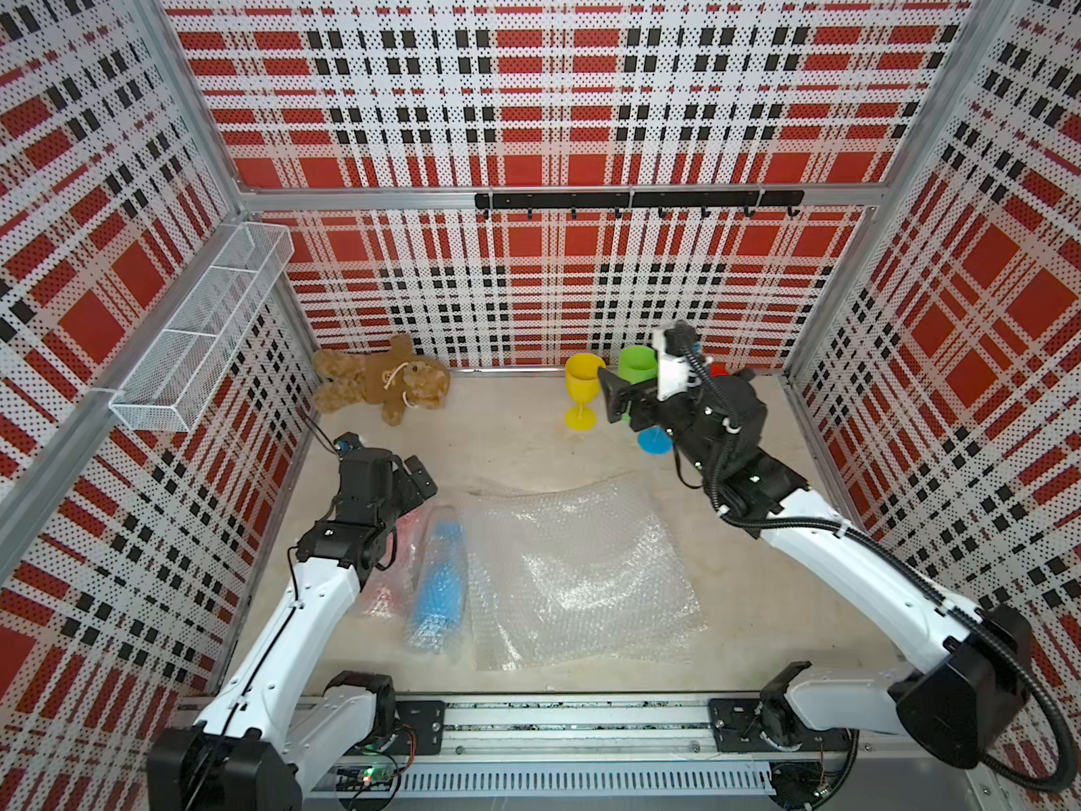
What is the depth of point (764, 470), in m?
0.55
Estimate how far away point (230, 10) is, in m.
0.71
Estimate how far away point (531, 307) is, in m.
1.15
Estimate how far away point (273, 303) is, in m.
1.06
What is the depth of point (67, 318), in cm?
59.3
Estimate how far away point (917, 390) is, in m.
0.87
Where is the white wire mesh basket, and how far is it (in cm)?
(160, 388), 69.7 cm
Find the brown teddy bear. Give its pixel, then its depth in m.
(395, 380), 1.115 m
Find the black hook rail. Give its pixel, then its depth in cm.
(661, 200), 90.1 cm
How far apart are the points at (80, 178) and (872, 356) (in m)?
1.30
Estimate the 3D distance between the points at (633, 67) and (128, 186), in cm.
75.6
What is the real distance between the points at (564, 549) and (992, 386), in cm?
70.6
